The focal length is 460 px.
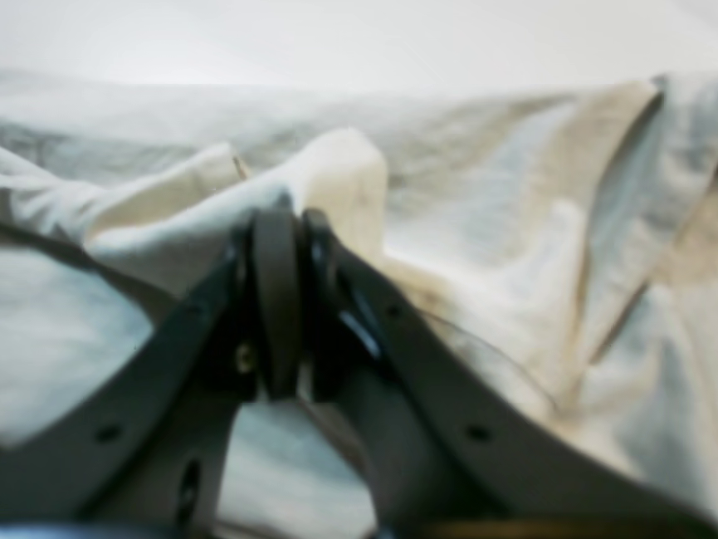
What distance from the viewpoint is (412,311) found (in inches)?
3.40

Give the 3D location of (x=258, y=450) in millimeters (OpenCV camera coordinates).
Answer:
(-39, 70, 170)

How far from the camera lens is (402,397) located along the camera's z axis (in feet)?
0.22

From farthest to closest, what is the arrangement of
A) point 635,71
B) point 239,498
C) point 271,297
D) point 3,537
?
point 635,71 → point 239,498 → point 271,297 → point 3,537

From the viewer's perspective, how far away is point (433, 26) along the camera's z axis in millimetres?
246

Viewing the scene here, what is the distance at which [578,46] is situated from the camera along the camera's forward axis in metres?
0.23

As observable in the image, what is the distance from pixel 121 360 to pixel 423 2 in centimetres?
23.9

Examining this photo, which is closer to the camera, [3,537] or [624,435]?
[3,537]

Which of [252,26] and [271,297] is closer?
[271,297]

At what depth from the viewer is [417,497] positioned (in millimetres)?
67

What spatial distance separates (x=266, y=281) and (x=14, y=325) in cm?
18.1

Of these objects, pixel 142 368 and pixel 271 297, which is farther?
pixel 271 297

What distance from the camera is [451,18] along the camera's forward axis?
9.72 inches

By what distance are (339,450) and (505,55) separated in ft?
0.66

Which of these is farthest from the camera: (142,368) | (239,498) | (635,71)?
(635,71)

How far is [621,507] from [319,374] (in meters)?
0.06

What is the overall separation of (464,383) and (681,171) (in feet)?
0.52

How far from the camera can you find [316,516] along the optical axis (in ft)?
0.54

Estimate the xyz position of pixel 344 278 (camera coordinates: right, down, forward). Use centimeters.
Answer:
(-0.3, 0.2, 9.5)

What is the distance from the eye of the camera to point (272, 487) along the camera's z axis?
166mm

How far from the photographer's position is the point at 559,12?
243 millimetres

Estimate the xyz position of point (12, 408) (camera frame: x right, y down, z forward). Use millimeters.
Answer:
(-156, 62, 184)

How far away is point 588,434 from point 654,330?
45 mm
